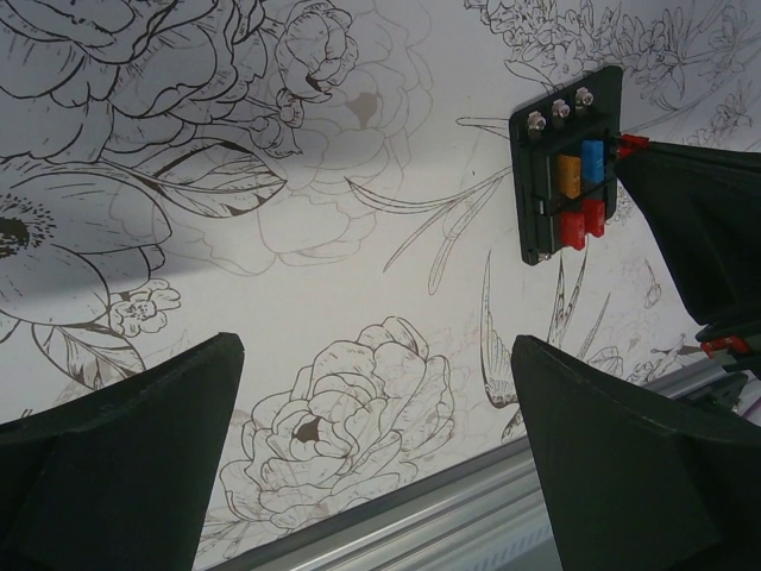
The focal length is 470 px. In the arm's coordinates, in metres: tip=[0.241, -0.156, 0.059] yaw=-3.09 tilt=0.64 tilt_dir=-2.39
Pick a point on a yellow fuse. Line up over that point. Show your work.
Yellow fuse: pixel (568, 165)
Where the gripper would land: (298, 276)
Offset right in the picture ≈ 0.121 m
Offset up in the picture ≈ 0.038 m
Picture right, in the arm's axes = (cos(yaw), sin(yaw)) = (cos(-3.09), sin(-3.09)) = (-0.999, -0.052)
Picture up, in the arm's axes = (-sin(yaw), cos(yaw)) = (0.052, -0.999)
Move = offset right * picture right + offset up * picture up = 0.121 * (-0.999, -0.052) + 0.038 * (0.052, -0.999) = (-0.119, -0.044) m
New position = tip + move = (0.241, -0.156) + (-0.119, -0.044) = (0.122, -0.200) m
Distance to move = sqrt((-0.119)^2 + (-0.044)^2) = 0.127 m
Lined up before the move (within 0.02 m)? 0.127 >= 0.02, so no
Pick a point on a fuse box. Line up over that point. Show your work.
Fuse box: pixel (564, 133)
Where the gripper would land: (298, 276)
Offset right in the picture ≈ 0.128 m
Offset up in the picture ≈ 0.049 m
Picture right, in the arm's axes = (cos(yaw), sin(yaw)) = (cos(-3.09), sin(-3.09)) = (-0.999, -0.052)
Picture up, in the arm's axes = (-sin(yaw), cos(yaw)) = (0.052, -0.999)
Move = offset right * picture right + offset up * picture up = 0.128 * (-0.999, -0.052) + 0.049 * (0.052, -0.999) = (-0.125, -0.056) m
New position = tip + move = (0.241, -0.156) + (-0.125, -0.056) = (0.116, -0.212) m
Distance to move = sqrt((-0.125)^2 + (-0.056)^2) = 0.137 m
Lined up before the move (within 0.02 m)? 0.137 >= 0.02, so no
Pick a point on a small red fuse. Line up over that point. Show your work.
Small red fuse: pixel (572, 220)
Where the gripper would land: (298, 276)
Offset right in the picture ≈ 0.132 m
Offset up in the picture ≈ 0.009 m
Picture right, in the arm's axes = (cos(yaw), sin(yaw)) = (cos(-3.09), sin(-3.09)) = (-0.999, -0.052)
Picture up, in the arm's axes = (-sin(yaw), cos(yaw)) = (0.052, -0.999)
Move = offset right * picture right + offset up * picture up = 0.132 * (-0.999, -0.052) + 0.009 * (0.052, -0.999) = (-0.131, -0.016) m
New position = tip + move = (0.241, -0.156) + (-0.131, -0.016) = (0.110, -0.172) m
Distance to move = sqrt((-0.131)^2 + (-0.016)^2) = 0.132 m
Lined up before the move (within 0.02 m)? 0.132 >= 0.02, so no
